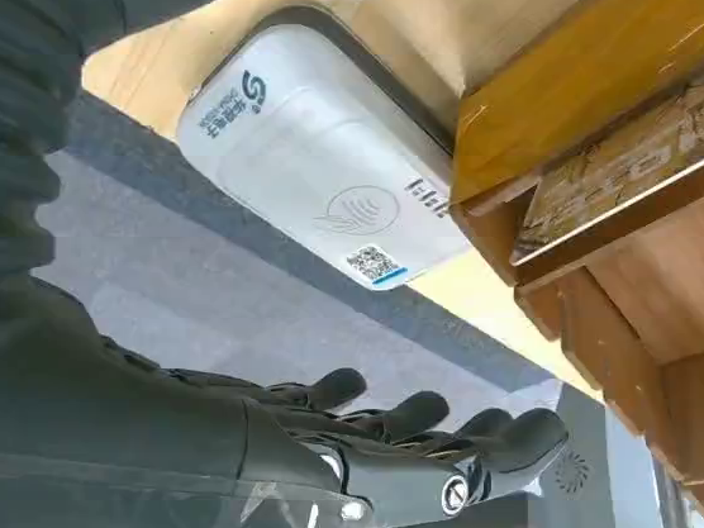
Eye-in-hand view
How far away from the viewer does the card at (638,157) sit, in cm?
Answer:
About 11.6 cm from the camera.
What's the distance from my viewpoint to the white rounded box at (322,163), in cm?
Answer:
Somewhere near 21.1 cm.
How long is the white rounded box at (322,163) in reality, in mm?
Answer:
120 mm or so.
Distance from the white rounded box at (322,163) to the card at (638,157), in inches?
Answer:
Just about 5.1 in.
